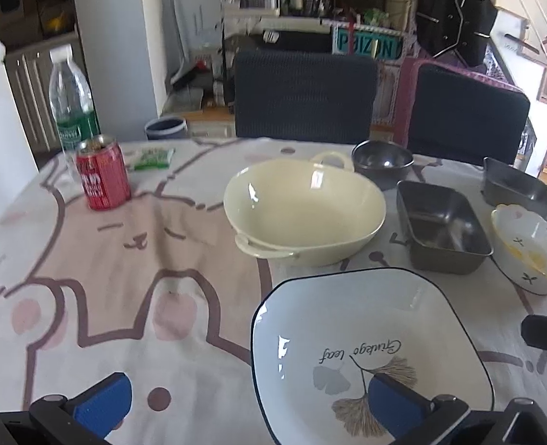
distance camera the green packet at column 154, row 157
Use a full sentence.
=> Measured from the camera, the green packet at column 154, row 157 is 59.0cm away.
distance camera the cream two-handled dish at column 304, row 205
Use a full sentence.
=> Measured from the camera, the cream two-handled dish at column 304, row 205 is 46.3cm away.
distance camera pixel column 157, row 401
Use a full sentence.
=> Measured from the camera, pixel column 157, row 401 is 26.0cm away.
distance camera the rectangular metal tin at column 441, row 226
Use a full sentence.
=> Measured from the camera, the rectangular metal tin at column 441, row 226 is 46.4cm away.
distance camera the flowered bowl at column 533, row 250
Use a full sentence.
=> Measured from the camera, the flowered bowl at column 533, row 250 is 42.5cm away.
